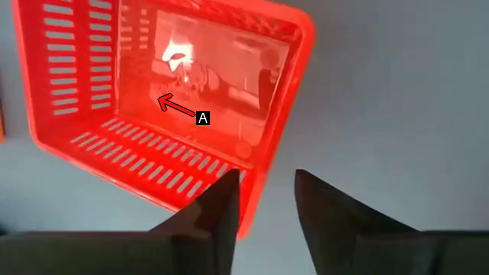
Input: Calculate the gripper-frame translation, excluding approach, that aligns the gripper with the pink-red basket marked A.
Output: 7.6 centimetres to the left and 2.0 centimetres up in the gripper's own frame.
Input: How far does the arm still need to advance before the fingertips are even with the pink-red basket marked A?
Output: That'd be 9.0 centimetres.
